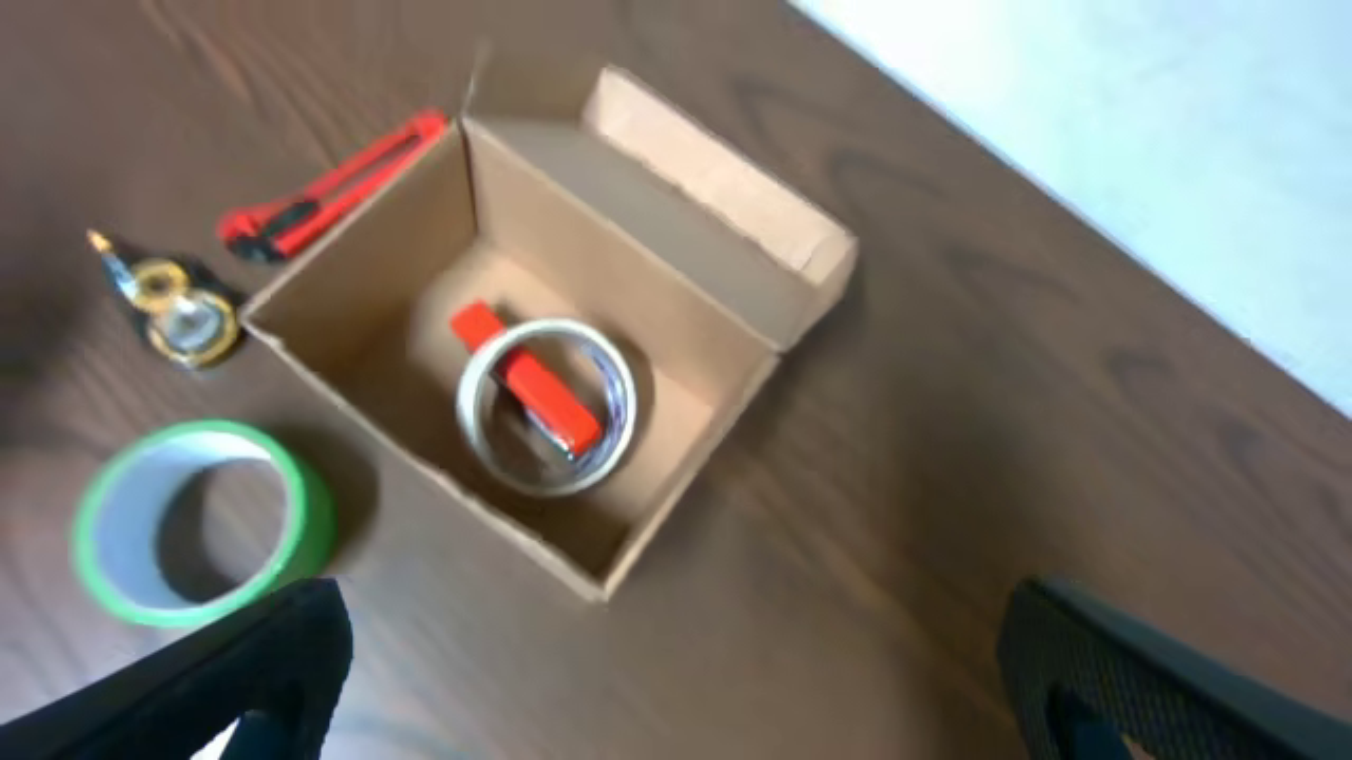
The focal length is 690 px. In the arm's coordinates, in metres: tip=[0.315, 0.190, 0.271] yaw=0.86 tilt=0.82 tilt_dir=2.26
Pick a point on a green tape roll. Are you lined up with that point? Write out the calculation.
Green tape roll: pixel (134, 488)
Going straight down, the gripper lands at: (574, 644)
Error right in the picture ≈ -0.204 m
Error up in the picture ≈ 0.062 m
Picture right, in the arm's axes = (cos(yaw), sin(yaw)) = (cos(0.86), sin(0.86)) = (0.652, 0.758)
Picture up, in the arm's axes = (-sin(yaw), cos(yaw)) = (-0.758, 0.652)
Move = error right * picture right + error up * picture up = -0.204 * (0.652, 0.758) + 0.062 * (-0.758, 0.652) = (-0.180, -0.114) m
Goal = tip + move = (0.315, 0.190) + (-0.180, -0.114) = (0.135, 0.076) m
Length of the move = sqrt((-0.180)^2 + (-0.114)^2) = 0.213 m
Lined up (within 0.02 m)? 0.213 >= 0.02, so no
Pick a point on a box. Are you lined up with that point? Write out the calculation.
Box: pixel (579, 210)
Going straight down, the gripper lands at: (574, 644)
Error right in the picture ≈ -0.013 m
Error up in the picture ≈ 0.192 m
Picture right, in the arm's axes = (cos(yaw), sin(yaw)) = (cos(0.86), sin(0.86)) = (0.652, 0.758)
Picture up, in the arm's axes = (-sin(yaw), cos(yaw)) = (-0.758, 0.652)
Move = error right * picture right + error up * picture up = -0.013 * (0.652, 0.758) + 0.192 * (-0.758, 0.652) = (-0.154, 0.115) m
Goal = tip + move = (0.315, 0.190) + (-0.154, 0.115) = (0.161, 0.305) m
Length of the move = sqrt((-0.154)^2 + 0.115^2) = 0.192 m
Lined up (within 0.02 m)? 0.192 >= 0.02, so no
